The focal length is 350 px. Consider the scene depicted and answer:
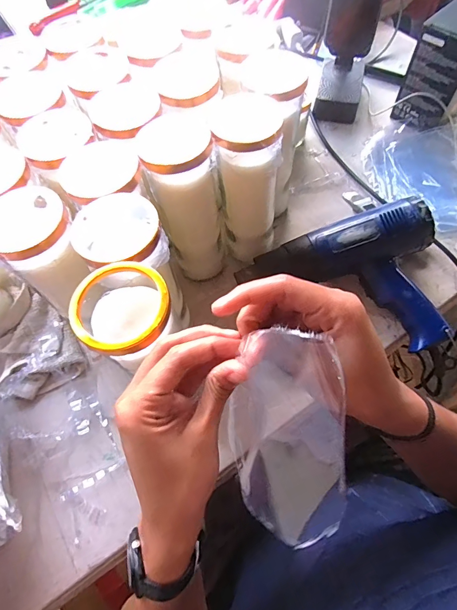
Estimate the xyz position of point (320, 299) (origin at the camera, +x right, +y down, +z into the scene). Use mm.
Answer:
(55, -4, 207)

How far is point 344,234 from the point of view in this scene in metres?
0.43

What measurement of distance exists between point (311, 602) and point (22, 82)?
0.56m

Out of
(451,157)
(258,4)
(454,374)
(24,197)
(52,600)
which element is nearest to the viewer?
(24,197)

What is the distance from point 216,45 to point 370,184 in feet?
1.01

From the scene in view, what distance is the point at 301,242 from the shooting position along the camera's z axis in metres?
0.44

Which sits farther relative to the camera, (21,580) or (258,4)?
(258,4)

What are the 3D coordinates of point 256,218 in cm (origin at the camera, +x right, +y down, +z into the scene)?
(3.5, -10.8, 43.8)

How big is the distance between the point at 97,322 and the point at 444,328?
38.6 cm

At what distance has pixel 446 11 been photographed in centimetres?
50.3

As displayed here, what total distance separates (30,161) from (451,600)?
0.47m

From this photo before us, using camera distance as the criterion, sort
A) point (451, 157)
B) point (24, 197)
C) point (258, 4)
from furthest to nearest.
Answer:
point (258, 4)
point (451, 157)
point (24, 197)

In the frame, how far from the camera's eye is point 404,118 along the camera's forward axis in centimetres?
61.3

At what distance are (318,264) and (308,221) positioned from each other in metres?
0.13

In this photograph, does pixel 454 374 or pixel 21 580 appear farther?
pixel 454 374

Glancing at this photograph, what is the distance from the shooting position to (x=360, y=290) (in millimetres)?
457

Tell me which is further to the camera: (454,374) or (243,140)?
(454,374)

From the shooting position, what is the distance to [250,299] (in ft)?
0.69

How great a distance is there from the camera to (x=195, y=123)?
1.140 feet

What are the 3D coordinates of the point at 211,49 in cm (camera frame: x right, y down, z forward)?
(-1.9, -29.4, 40.3)

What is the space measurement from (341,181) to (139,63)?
344 mm

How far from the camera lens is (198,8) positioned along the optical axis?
438mm

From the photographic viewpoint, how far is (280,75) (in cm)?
37.9
